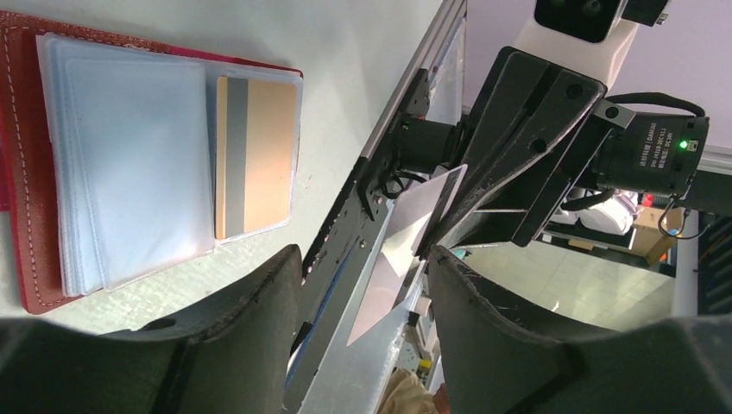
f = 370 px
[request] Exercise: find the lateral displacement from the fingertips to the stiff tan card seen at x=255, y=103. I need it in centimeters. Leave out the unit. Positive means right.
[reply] -5.8
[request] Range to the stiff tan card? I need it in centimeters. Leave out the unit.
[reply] 19.5
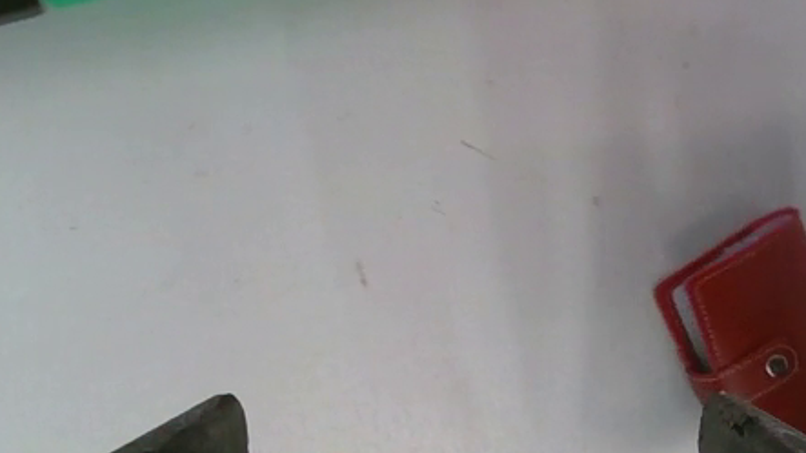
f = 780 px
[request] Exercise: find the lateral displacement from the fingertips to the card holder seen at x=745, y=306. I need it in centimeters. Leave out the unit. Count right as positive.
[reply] +11.6
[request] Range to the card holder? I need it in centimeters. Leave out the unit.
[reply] 33.5
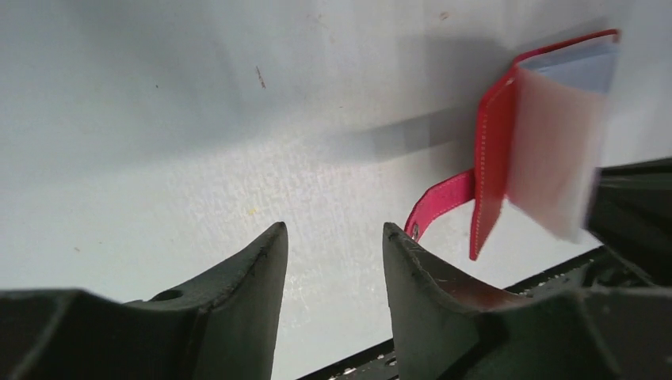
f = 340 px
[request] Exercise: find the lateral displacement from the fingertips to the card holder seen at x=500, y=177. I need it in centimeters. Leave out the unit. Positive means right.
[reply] +10.3
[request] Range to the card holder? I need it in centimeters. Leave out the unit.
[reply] 21.0
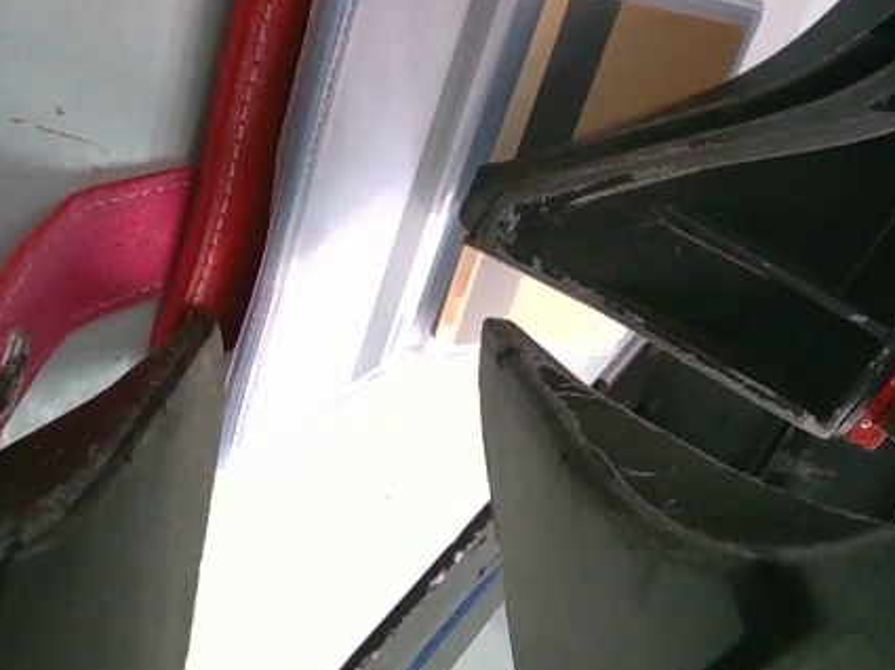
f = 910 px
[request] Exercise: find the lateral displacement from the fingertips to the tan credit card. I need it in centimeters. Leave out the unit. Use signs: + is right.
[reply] +6.1
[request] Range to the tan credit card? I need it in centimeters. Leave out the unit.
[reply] 20.1
